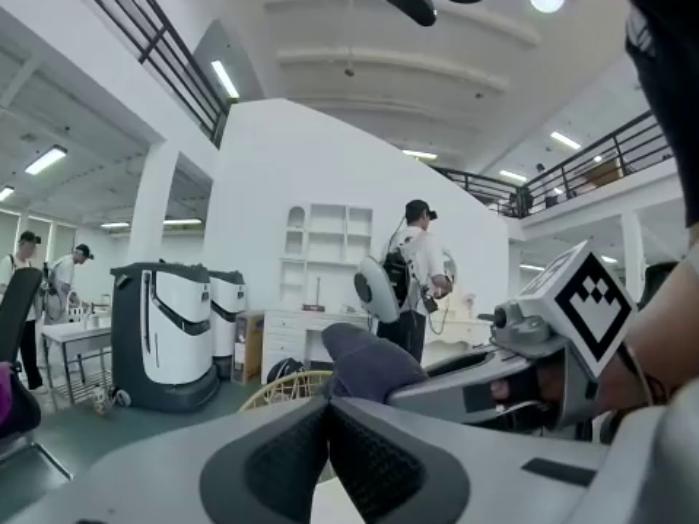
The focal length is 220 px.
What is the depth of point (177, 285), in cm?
133.6
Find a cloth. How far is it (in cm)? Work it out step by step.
Pixel: (369, 361)
Edge pixels: (331, 358), (425, 372)
Span in the image = sqrt((425 - 331)^2 + (372 - 358)^2) = 95 px
True span ≈ 8.0 cm
Distance = focal length * true span / span in the image = 220 * 8.0 / 95 = 18.5 cm
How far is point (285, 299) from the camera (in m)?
2.403
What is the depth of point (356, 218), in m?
2.412
